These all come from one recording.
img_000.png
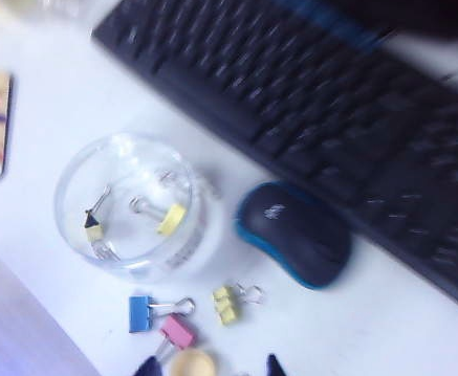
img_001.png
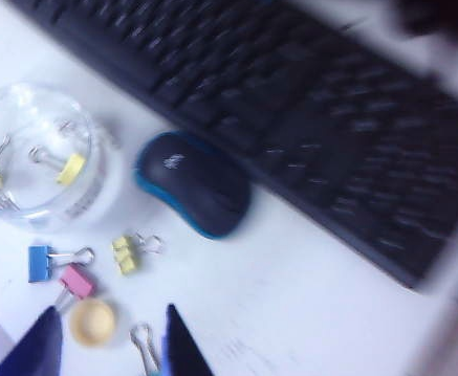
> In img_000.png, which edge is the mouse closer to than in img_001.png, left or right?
right
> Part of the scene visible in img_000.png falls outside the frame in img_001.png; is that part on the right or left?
left
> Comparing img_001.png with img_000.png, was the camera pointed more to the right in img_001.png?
yes
